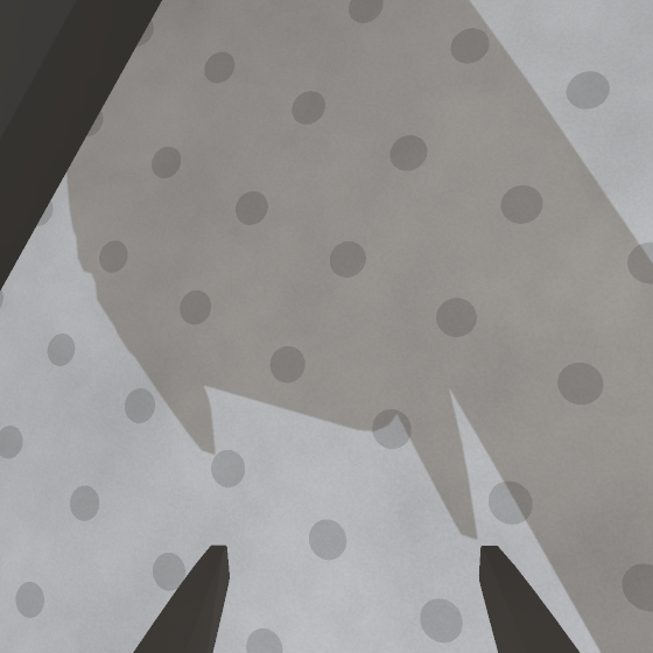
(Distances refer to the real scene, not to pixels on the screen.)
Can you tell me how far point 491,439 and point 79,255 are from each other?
0.501 ft

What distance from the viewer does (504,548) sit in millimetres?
153

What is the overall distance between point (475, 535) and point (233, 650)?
0.265 ft

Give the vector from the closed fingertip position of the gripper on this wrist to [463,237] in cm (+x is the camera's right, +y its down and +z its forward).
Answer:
(3.4, -8.8, 1.9)

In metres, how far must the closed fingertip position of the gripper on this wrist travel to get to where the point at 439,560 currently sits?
0.027

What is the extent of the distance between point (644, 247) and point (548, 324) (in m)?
0.033

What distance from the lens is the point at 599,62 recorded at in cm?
16.2

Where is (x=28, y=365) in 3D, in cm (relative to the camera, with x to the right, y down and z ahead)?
(-10.7, 1.4, 20.1)

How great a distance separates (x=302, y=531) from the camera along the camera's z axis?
168 millimetres

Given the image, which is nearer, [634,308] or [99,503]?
[634,308]

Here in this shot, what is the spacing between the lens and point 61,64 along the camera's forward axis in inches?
15.92

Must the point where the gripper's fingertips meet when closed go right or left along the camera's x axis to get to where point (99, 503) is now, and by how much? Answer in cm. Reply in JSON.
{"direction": "left", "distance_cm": 8.3}

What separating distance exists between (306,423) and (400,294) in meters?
0.049

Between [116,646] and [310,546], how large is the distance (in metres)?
0.074

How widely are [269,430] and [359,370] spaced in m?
0.034

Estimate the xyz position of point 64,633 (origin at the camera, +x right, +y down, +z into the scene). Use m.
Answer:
(-0.086, 0.101, 0.184)

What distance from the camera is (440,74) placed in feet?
0.572

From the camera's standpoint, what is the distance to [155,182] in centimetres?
19.6

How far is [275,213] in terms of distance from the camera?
7.20 inches

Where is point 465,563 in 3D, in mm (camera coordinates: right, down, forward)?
(39, 66, 155)

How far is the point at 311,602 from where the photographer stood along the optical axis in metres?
0.165

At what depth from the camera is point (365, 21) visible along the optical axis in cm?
18.3

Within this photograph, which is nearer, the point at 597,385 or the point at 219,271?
the point at 597,385
